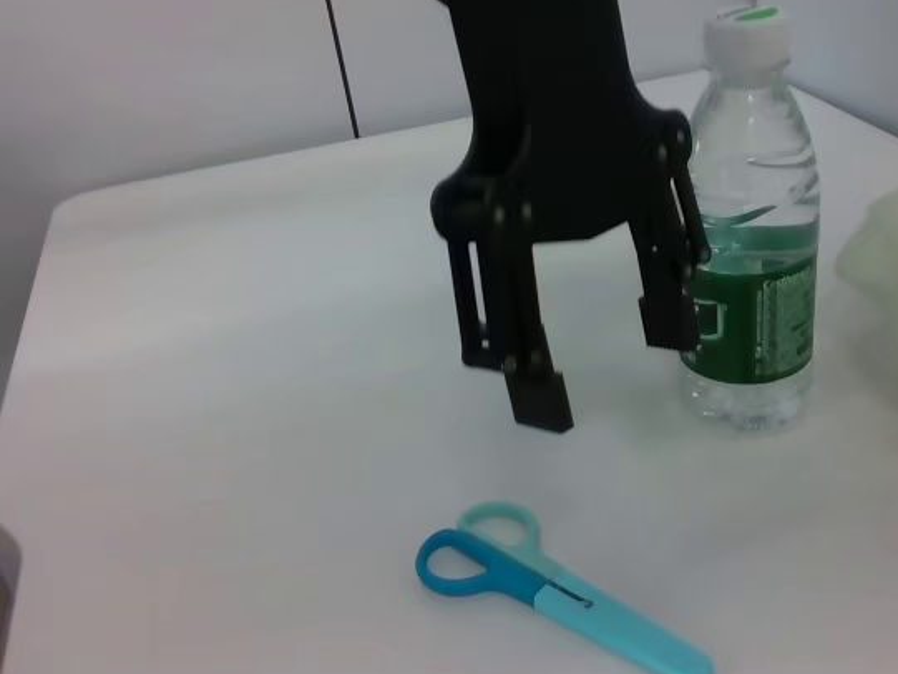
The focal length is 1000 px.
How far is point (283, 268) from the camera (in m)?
0.64
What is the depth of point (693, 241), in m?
0.35
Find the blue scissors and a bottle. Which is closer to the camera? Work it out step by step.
Blue scissors: at (518, 571), depth ~ 37.5 cm
Bottle: at (747, 376), depth ~ 42.8 cm
Compare the depths: 37.5 < 42.8
Closer: blue scissors
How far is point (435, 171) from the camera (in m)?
0.76
